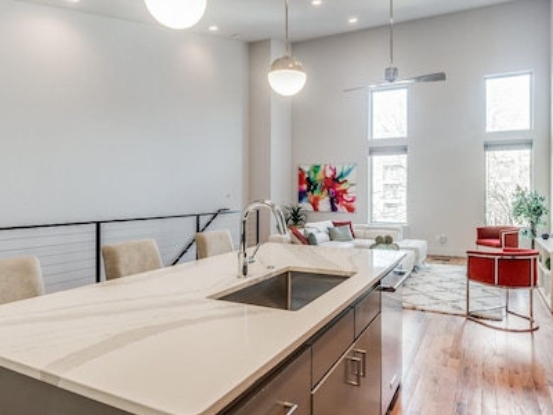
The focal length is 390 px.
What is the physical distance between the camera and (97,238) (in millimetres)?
5077

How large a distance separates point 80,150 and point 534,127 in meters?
6.75

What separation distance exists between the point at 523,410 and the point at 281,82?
2.56 m

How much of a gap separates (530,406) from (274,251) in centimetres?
184

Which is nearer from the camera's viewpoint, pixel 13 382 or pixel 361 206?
pixel 13 382

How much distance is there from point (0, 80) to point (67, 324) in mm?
4269

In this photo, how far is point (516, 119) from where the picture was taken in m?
6.30

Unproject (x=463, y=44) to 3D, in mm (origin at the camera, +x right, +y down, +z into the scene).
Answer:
(3276, -2835, 6545)

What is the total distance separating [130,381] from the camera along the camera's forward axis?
91 centimetres

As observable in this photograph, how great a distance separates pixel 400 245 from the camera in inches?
227

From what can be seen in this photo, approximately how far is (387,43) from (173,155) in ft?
14.6

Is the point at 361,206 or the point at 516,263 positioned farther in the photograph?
the point at 361,206

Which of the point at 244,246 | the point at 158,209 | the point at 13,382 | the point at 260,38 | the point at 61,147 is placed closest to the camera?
the point at 13,382

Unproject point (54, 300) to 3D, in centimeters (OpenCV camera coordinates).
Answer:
(-84, 35, 158)

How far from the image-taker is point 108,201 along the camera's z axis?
17.7 ft

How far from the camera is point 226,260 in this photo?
2334 millimetres

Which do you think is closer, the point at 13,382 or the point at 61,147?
the point at 13,382

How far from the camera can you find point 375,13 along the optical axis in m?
6.23

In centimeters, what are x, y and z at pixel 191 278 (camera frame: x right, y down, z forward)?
(-39, 33, 189)

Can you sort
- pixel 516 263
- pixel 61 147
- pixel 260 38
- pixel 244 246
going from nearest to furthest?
pixel 244 246, pixel 516 263, pixel 61 147, pixel 260 38

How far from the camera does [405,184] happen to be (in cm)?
723

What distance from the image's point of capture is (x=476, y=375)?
2.74m

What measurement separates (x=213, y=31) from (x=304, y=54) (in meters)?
2.24
